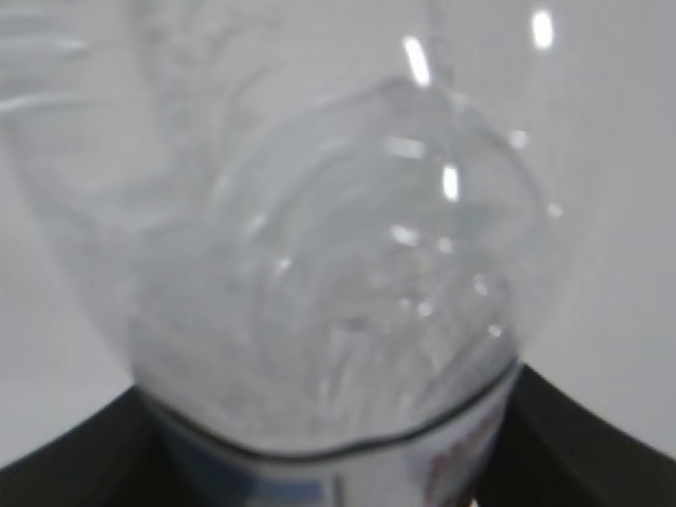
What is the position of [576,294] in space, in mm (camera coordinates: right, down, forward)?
(135, 34, 299)

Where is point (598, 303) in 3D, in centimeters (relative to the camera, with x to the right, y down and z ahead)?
(14.7, 3.9, 29.7)

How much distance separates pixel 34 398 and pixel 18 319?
0.170ft

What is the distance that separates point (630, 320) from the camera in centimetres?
28.8

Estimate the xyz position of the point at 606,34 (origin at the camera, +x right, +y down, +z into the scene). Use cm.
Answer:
(16.0, -12.0, 31.3)

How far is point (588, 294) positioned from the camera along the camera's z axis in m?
0.30

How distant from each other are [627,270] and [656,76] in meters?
0.11

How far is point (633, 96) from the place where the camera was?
0.30 m

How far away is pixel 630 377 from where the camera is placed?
0.935 feet

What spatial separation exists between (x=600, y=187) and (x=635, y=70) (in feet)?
0.23

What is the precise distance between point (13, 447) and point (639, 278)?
373 mm

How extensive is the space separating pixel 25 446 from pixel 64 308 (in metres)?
0.08

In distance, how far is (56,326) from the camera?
32.4 cm

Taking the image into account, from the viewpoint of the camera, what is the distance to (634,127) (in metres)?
0.30

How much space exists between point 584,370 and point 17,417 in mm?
329

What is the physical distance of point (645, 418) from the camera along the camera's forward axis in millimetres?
278

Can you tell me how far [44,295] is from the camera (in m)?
0.32

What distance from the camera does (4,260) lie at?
0.29 metres
